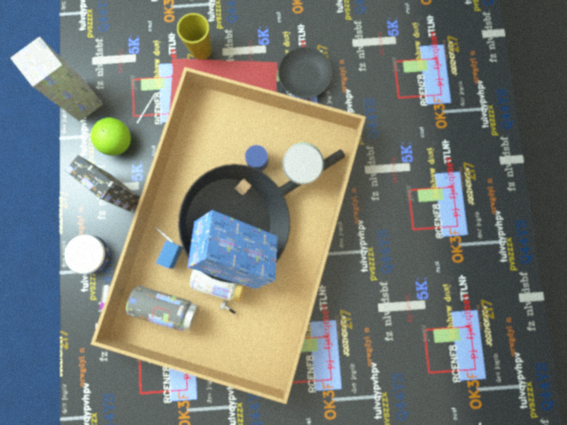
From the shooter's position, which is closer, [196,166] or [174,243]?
[174,243]

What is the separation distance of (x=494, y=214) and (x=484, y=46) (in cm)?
39.4

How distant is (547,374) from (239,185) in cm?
75.5

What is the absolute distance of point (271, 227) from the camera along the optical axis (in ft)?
3.29

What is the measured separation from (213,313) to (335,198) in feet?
1.19

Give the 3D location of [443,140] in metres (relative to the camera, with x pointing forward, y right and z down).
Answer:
(1.040, 0.360, -0.163)

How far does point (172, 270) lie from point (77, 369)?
0.28 m

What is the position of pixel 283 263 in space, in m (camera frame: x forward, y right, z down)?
(1.000, -0.001, 0.110)

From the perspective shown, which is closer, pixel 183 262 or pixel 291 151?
pixel 291 151

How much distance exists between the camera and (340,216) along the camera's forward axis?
40.04 inches

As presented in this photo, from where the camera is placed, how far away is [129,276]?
99.8cm

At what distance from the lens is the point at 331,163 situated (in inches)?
39.51

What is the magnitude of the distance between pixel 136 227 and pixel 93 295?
18.4 cm

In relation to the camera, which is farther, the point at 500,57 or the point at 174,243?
the point at 500,57

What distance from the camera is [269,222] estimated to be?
1.00 m

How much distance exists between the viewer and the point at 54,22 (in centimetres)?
185.5

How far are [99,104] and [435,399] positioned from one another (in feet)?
3.20

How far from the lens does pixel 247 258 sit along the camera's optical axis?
0.87 metres

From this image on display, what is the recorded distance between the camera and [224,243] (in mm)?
844

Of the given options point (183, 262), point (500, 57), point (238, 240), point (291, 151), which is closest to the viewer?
point (238, 240)

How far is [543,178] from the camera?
0.96m

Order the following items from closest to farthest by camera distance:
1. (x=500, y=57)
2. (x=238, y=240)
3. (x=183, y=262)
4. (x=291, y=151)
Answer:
(x=238, y=240) < (x=291, y=151) < (x=183, y=262) < (x=500, y=57)

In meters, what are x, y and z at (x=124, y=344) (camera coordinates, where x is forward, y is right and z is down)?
(0.955, -0.329, 0.274)
